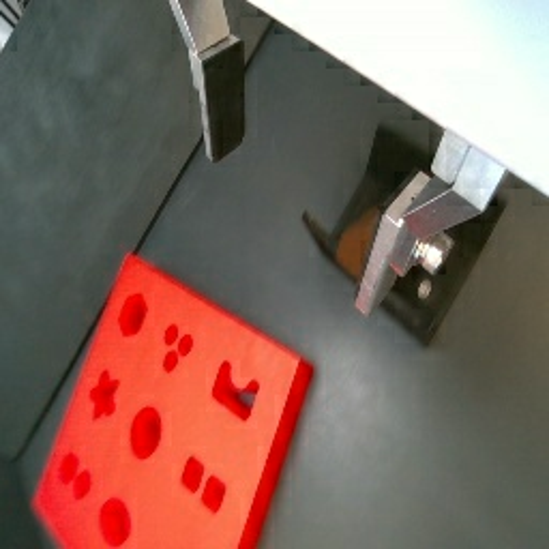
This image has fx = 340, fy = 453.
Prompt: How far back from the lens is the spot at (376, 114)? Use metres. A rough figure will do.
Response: 0.36

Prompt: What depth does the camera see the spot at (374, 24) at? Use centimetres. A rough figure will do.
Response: 7

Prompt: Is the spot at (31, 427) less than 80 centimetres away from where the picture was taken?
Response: Yep

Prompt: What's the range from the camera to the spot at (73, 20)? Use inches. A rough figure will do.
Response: 15

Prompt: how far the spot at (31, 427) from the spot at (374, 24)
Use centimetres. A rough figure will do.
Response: 55

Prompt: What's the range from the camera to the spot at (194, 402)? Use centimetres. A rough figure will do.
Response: 32

